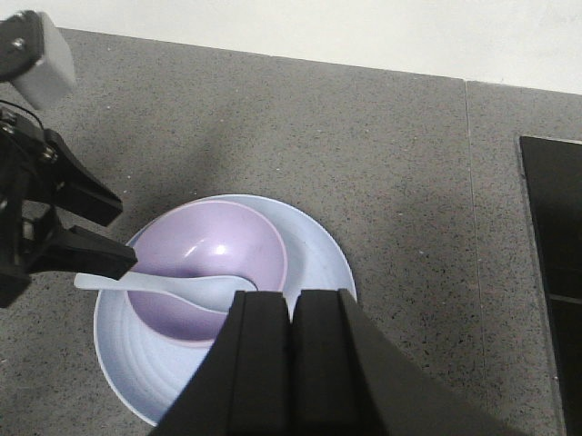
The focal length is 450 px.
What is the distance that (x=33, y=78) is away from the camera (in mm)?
219

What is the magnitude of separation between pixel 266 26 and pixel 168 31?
0.15 meters

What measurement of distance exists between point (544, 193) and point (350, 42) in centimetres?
30.7

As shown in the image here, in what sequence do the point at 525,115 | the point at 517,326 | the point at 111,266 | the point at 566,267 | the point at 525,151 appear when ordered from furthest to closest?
the point at 525,115
the point at 525,151
the point at 566,267
the point at 517,326
the point at 111,266

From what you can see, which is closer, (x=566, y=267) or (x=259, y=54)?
(x=566, y=267)

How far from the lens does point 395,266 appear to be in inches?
17.27

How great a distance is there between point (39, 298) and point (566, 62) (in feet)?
2.14

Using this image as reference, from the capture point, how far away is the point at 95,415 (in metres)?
0.35

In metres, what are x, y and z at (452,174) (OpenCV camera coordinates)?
(0.181, -0.033, 0.513)

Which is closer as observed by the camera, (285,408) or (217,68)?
(285,408)

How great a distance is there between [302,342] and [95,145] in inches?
19.89

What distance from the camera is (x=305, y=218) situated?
17.17 inches

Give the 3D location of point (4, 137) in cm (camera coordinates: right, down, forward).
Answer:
(-16.6, -3.8, 26.1)

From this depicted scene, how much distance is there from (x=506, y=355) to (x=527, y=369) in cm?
1.9

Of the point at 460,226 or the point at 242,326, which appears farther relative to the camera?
the point at 460,226

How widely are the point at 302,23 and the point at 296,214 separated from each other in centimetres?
30.0

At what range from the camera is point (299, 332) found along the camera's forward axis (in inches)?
3.83

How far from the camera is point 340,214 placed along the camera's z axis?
0.47 meters

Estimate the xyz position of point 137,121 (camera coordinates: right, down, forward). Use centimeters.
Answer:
(-19.1, -10.2, 55.9)

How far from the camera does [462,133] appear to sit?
1.821 ft

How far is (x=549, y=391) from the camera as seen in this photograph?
14.66 inches

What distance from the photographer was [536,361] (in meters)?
0.39

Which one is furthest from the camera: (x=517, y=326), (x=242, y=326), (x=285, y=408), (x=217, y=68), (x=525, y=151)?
(x=217, y=68)
